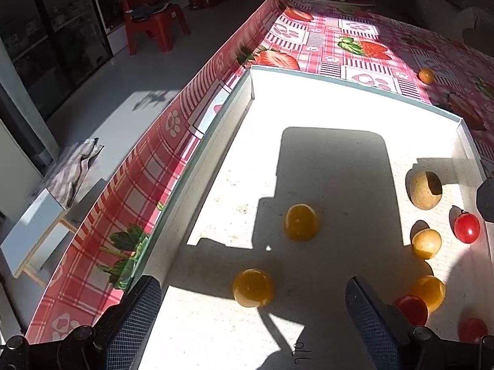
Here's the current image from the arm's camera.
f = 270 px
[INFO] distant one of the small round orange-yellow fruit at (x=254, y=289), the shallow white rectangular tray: shallow white rectangular tray
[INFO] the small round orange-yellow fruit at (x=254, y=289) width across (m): 0.021
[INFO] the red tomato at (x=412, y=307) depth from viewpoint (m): 0.112
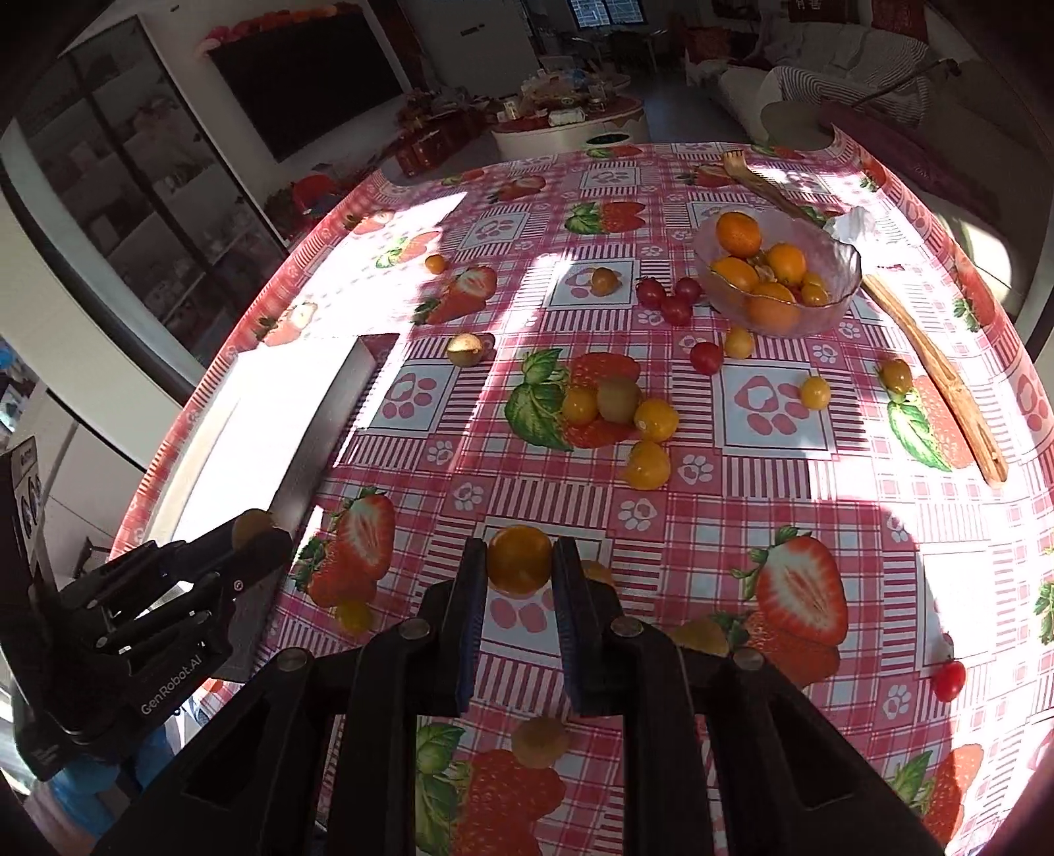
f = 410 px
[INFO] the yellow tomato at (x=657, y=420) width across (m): 0.024
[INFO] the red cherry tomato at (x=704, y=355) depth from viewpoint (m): 0.218
